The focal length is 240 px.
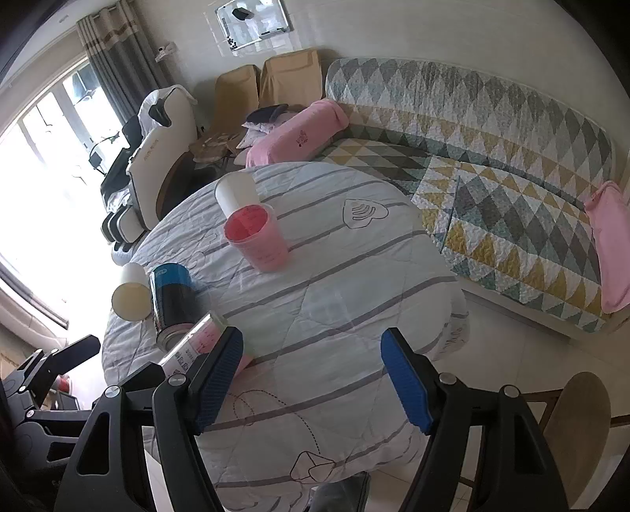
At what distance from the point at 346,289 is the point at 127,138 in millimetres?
2430

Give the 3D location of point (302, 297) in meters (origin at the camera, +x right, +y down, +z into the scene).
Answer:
(-0.010, 0.032, 0.273)

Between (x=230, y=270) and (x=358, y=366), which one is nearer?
(x=358, y=366)

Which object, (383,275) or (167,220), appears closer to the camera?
(383,275)

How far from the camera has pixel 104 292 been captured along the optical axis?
4.980ft

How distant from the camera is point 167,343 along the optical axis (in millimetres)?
228

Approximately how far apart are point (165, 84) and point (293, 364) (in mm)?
2901

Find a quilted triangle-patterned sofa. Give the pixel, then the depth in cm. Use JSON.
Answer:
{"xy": [492, 129], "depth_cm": 69.5}

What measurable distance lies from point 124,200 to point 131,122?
2.747 ft

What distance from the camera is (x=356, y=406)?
0.634 feet

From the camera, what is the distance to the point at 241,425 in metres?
0.202

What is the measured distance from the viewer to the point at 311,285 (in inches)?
11.00

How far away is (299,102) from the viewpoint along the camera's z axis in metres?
1.279

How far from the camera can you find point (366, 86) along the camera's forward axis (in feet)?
3.022

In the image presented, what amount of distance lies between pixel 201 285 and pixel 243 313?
92mm

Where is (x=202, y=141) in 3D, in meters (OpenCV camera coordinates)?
(-0.890, -1.055, 1.665)

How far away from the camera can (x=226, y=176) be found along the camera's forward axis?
0.352 meters
